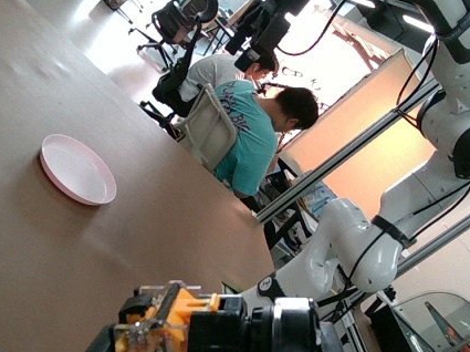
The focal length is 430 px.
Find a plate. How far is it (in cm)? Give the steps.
Location: (74, 167)
Endpoints: (43, 141), (111, 199)
Size in pixels = √((111 − 43)² + (199 − 141)²) = 89 px
Real size ≈ 18.3 cm
Distance = focal length × real size ÷ size in pixels = 430 × 18.3 ÷ 89 = 88.4 cm
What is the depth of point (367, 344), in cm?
187.7
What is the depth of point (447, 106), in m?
0.836
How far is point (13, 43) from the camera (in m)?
1.072
